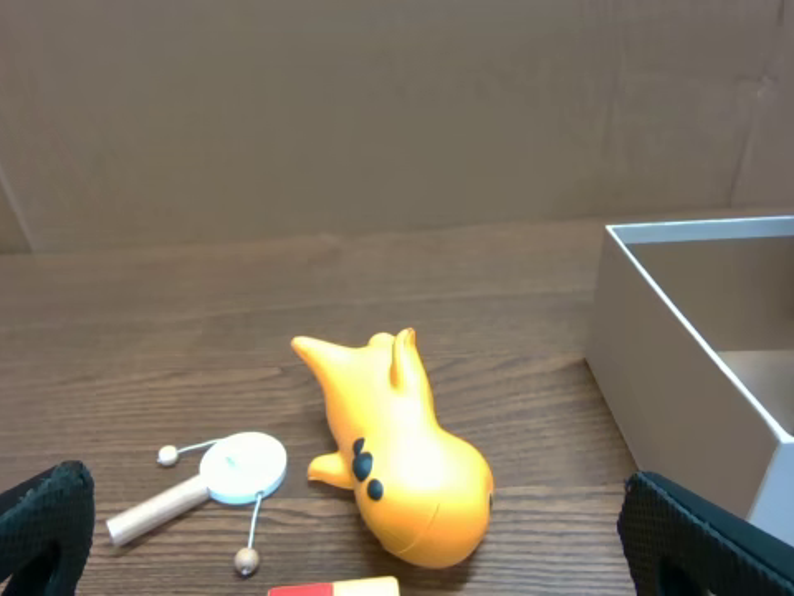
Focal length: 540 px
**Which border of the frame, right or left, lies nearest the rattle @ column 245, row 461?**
Left

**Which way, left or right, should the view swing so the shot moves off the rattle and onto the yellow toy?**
Right

